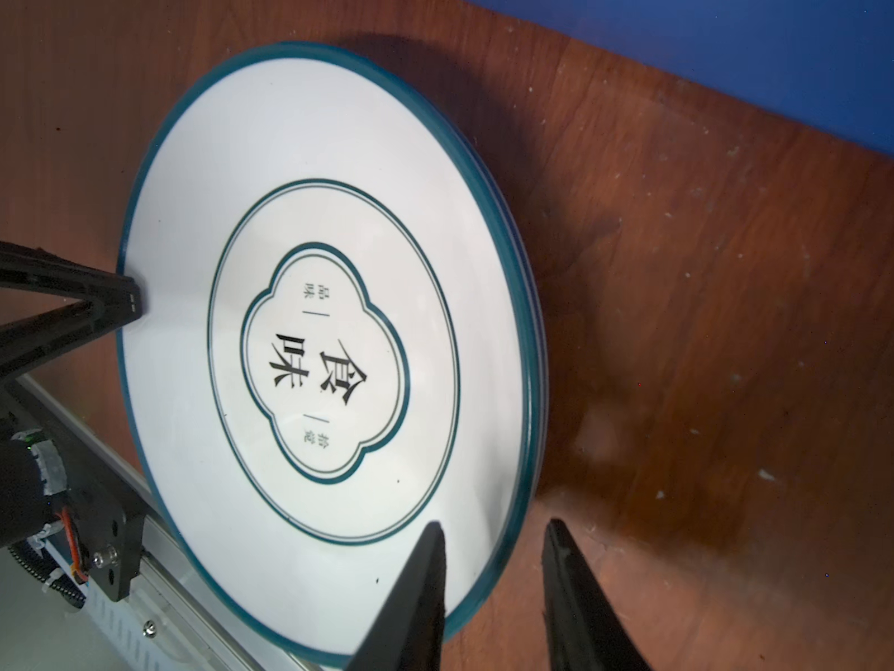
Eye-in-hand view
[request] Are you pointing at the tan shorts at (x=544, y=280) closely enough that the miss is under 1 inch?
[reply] I can't find the tan shorts in this picture.
[request] Locate a plate with one point.
[reply] (x=328, y=349)
